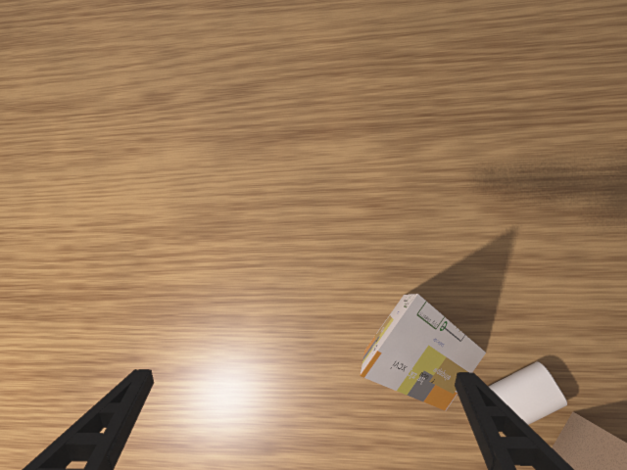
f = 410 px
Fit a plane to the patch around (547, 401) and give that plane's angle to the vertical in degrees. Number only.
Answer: 87
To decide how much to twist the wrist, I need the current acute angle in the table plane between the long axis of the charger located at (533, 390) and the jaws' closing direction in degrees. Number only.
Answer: 28
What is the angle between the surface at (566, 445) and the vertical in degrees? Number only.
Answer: 0
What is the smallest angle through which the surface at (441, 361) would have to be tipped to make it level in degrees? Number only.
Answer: 56
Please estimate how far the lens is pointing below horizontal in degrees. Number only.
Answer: 78
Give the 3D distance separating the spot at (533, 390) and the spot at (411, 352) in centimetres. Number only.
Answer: 11
